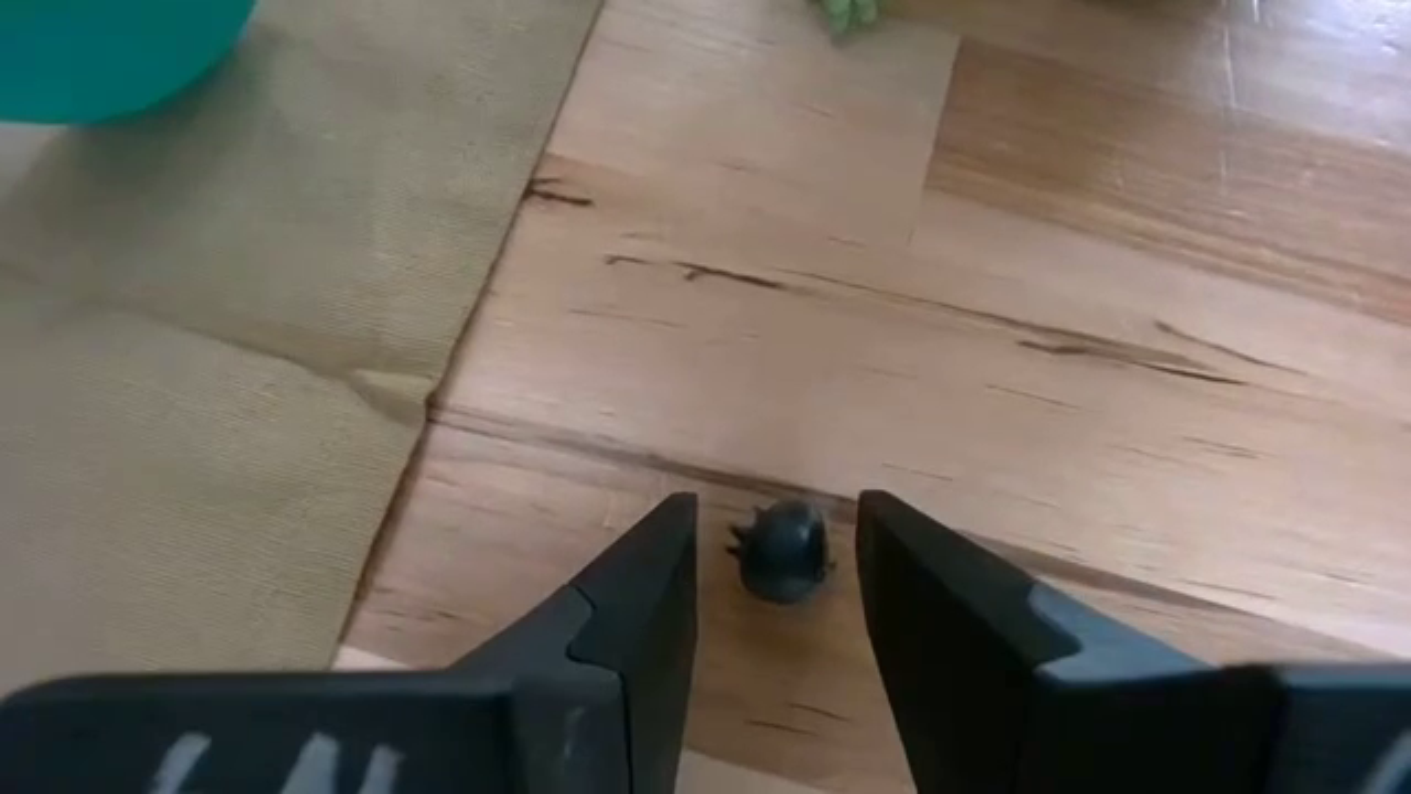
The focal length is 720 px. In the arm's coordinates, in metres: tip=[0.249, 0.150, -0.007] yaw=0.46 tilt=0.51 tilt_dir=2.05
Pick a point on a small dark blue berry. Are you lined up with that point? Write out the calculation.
Small dark blue berry: pixel (781, 550)
Where the gripper would land: (788, 519)
Error right in the image ≈ -0.001 m
Error up in the image ≈ -0.004 m
Image right, in the arm's axes = (cos(yaw), sin(yaw)) = (cos(0.46), sin(0.46)) = (0.896, 0.444)
Image up, in the arm's axes = (-sin(yaw), cos(yaw)) = (-0.444, 0.896)
Move = error right · image right + error up · image up = -0.001 · (0.896, 0.444) + (-0.004) · (-0.444, 0.896) = (0.001, -0.004) m
Target = tip + move = (0.249, 0.150) + (0.001, -0.004) = (0.250, 0.146) m
Distance to move = √(0.001² + (-0.004)²) = 0.004 m
Lined up (within 0.02 m)? 0.004 < 0.02, so yes
